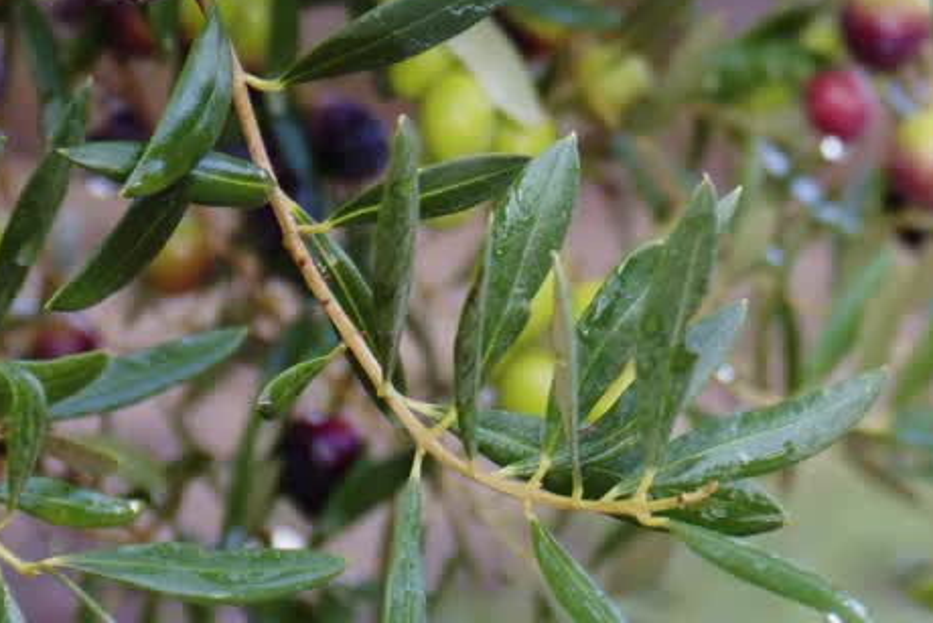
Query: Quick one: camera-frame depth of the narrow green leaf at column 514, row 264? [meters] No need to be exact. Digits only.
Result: 0.49
